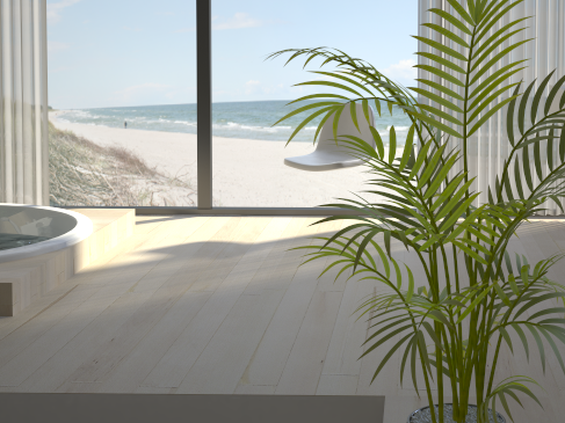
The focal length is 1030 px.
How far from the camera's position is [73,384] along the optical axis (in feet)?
10.5

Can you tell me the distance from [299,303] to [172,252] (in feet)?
3.85

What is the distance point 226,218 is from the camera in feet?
19.5

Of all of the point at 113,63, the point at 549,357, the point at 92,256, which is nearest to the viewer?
the point at 549,357

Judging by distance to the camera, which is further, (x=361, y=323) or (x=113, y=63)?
(x=113, y=63)

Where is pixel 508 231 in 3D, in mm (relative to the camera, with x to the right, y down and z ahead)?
(455, 42, 2054)

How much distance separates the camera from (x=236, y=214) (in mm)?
6029

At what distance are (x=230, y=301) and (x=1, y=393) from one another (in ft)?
3.76

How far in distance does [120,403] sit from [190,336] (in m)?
0.58

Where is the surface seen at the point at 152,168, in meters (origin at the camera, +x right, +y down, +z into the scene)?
(-1.98, -0.67, 16.15)

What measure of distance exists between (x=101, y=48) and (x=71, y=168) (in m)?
1.85

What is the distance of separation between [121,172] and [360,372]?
1315 centimetres

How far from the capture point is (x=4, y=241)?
5281 mm

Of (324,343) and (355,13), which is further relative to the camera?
(355,13)

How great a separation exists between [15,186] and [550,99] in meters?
4.45

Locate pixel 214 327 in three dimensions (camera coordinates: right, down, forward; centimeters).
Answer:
(-24, 40, 375)

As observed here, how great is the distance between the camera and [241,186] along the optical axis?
1636 centimetres

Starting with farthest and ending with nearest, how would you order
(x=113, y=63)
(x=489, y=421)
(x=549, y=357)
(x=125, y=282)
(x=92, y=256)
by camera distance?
(x=113, y=63) > (x=92, y=256) > (x=125, y=282) > (x=549, y=357) > (x=489, y=421)

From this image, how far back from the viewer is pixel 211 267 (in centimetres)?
471

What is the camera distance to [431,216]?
2.08m

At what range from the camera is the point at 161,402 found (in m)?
3.08

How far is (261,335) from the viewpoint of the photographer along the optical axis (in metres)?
3.63

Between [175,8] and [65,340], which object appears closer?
[65,340]
